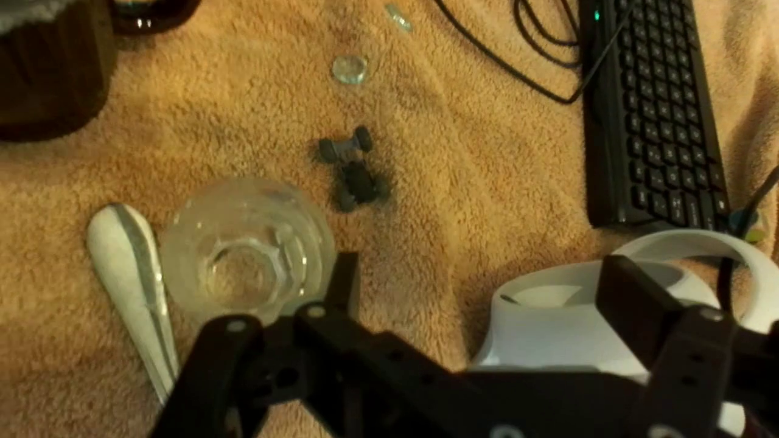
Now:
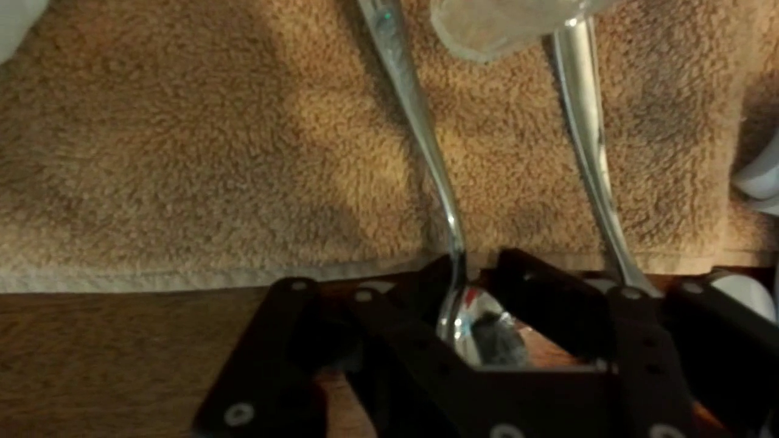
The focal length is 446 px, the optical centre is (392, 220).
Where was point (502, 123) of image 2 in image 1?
hidden
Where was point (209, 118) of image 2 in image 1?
out of view
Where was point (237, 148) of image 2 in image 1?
out of view
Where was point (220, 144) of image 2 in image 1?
out of view
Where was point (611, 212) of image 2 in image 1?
hidden
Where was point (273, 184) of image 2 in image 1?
out of view
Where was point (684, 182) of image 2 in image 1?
hidden
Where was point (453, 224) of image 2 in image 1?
out of view
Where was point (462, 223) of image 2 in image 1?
out of view
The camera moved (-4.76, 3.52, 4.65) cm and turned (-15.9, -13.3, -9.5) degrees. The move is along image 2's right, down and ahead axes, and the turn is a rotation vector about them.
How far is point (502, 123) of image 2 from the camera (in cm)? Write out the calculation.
In image 1: hidden, so can't triangulate
Estimated depth ≈ 15.7 cm
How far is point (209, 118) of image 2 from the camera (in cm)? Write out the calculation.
In image 1: out of view, so can't triangulate
Estimated depth ≈ 13.5 cm
